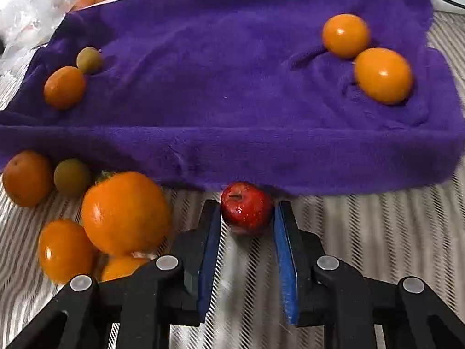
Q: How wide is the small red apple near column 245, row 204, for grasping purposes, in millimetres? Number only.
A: 21
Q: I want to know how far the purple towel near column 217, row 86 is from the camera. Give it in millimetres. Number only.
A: 196
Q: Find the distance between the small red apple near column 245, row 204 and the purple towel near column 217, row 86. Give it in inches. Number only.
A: 4.2
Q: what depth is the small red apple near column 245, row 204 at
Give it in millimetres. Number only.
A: 111
